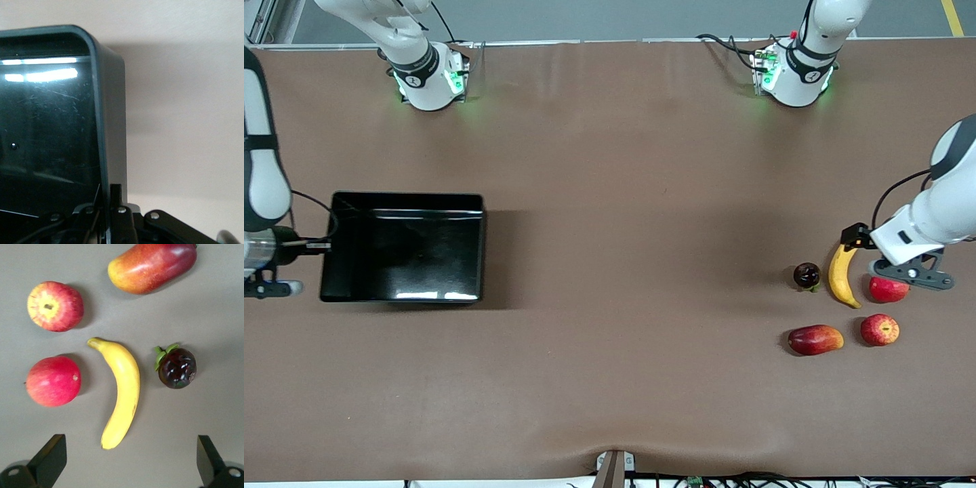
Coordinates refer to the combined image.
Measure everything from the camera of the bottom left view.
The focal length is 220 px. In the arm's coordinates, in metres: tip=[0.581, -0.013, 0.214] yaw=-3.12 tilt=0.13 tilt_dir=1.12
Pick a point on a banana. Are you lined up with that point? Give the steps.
Banana: at (123, 388)
Where the gripper would land: (146, 374)
Error right in the picture ≈ -0.034 m
Error up in the picture ≈ -0.013 m
Picture right, in the arm's axes = (cos(yaw), sin(yaw)) = (cos(-3.12), sin(-3.12)) = (-1.000, -0.022)
Picture up, in the arm's axes = (-sin(yaw), cos(yaw)) = (0.022, -1.000)
Move = error right × picture right + error up × picture up = -0.034 × (-1.000, -0.022) + (-0.013) × (0.022, -1.000) = (0.034, 0.014) m
Goal = tip + move = (0.581, -0.013) + (0.034, 0.014) = (0.615, 0.001) m
Distance to move = √(0.034² + 0.014²) = 0.037 m
Lined up (within 0.02 m)? 0.037 ≥ 0.02, so no
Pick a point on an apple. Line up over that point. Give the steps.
Apple: at (54, 306)
Where the gripper would land: (146, 374)
Error right in the picture ≈ -0.116 m
Error up in the picture ≈ 0.110 m
Picture right, in the arm's axes = (cos(yaw), sin(yaw)) = (cos(-3.12), sin(-3.12)) = (-1.000, -0.022)
Picture up, in the arm's axes = (-sin(yaw), cos(yaw)) = (0.022, -1.000)
Move = error right × picture right + error up × picture up = -0.116 × (-1.000, -0.022) + 0.110 × (0.022, -1.000) = (0.118, -0.107) m
Goal = tip + move = (0.581, -0.013) + (0.118, -0.107) = (0.699, -0.120) m
Distance to move = √(0.118² + (-0.107)²) = 0.159 m
Already lined up (within 0.02 m)? 0.159 ≥ 0.02, so no
